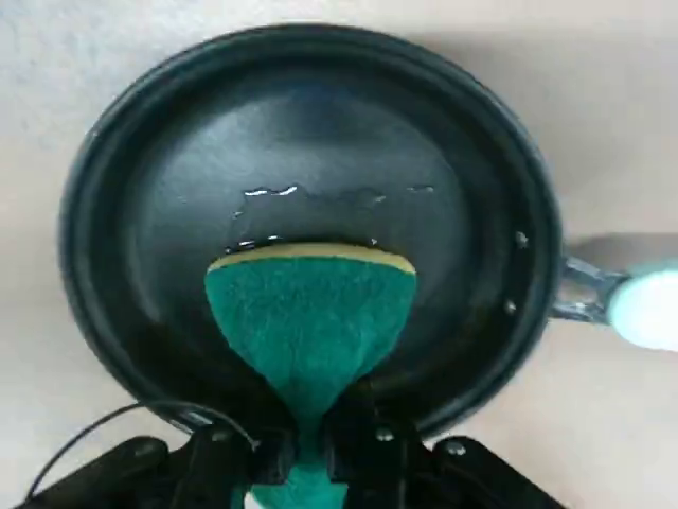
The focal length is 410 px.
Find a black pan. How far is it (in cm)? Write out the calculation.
Position in the image: (302, 132)
Edge pixels: (64, 198), (560, 248)
Span in the image = sqrt((560 - 64)^2 + (248 - 198)^2) = 499 px
True span ≈ 15.5 cm
Depth = focal length * true span / span in the image = 410 * 15.5 / 499 = 12.7 cm
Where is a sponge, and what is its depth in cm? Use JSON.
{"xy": [311, 313], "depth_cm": 12.8}
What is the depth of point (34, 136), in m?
0.141
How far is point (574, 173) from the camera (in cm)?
14.7
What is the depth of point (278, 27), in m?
0.103
